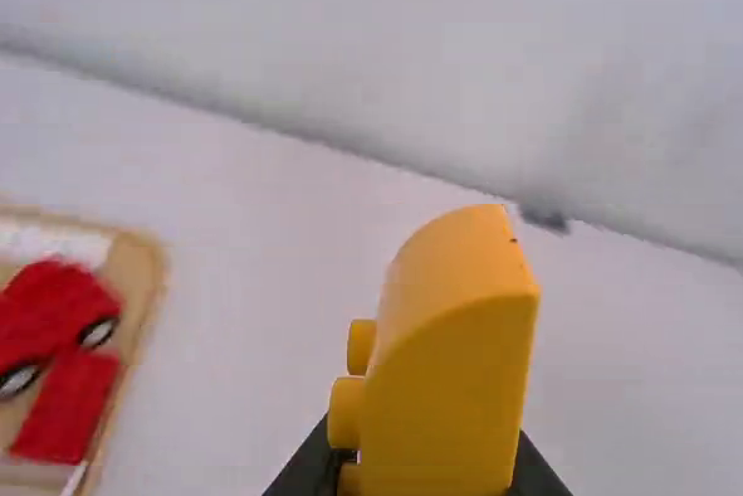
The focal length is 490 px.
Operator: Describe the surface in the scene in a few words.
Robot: a plain, pale white surface
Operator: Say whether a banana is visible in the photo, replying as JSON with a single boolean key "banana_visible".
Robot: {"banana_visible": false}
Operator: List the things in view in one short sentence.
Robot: A yellow-orange toy brick with a curved side is at the black gripper, and a tan tray holding red toy pieces with black-and-white wheels is at the left.
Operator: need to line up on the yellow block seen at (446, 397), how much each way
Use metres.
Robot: right by 0.004 and up by 0.025
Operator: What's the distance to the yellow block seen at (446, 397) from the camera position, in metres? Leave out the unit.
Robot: 0.066
